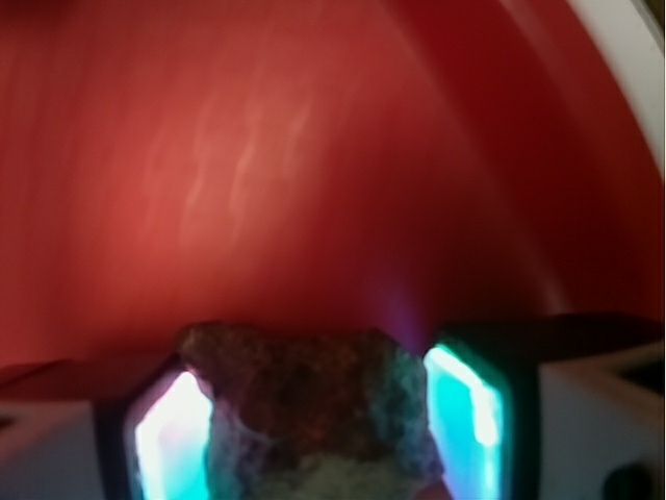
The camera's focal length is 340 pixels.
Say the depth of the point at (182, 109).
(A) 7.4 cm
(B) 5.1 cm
A
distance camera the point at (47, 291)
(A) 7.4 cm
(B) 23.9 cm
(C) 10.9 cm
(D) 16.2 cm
A
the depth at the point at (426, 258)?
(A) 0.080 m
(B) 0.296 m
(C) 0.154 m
A
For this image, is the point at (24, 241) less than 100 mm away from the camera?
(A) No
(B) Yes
B
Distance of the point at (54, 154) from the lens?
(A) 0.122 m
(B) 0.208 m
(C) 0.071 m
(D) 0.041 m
C
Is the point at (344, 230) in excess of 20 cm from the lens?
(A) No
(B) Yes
A
